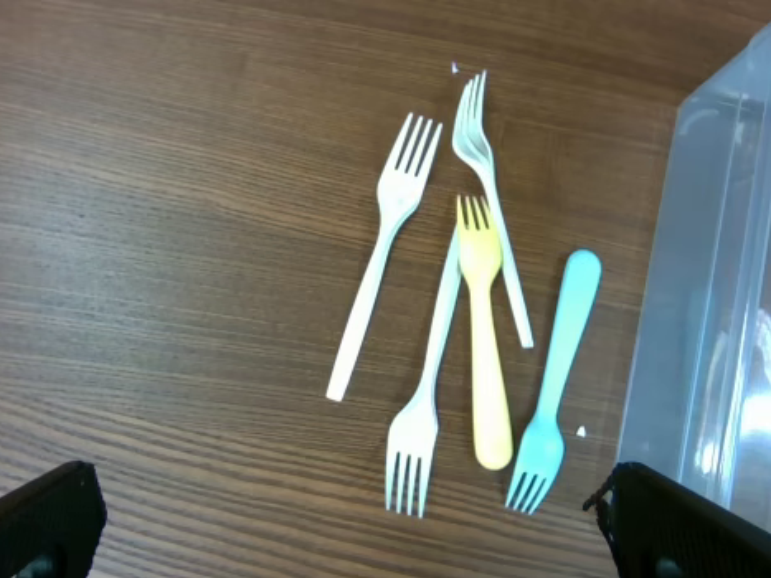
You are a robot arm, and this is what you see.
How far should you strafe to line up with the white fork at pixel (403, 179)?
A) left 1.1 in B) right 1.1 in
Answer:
B) right 1.1 in
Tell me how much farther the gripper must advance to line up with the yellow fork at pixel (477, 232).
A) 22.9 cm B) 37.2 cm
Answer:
A) 22.9 cm
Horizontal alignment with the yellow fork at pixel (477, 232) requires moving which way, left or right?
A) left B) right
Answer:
B) right
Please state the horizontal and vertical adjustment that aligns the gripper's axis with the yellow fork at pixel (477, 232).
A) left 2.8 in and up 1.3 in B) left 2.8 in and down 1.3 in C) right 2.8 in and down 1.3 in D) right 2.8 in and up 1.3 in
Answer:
C) right 2.8 in and down 1.3 in
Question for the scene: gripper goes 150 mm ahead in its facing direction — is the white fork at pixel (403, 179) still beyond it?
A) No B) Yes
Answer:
B) Yes
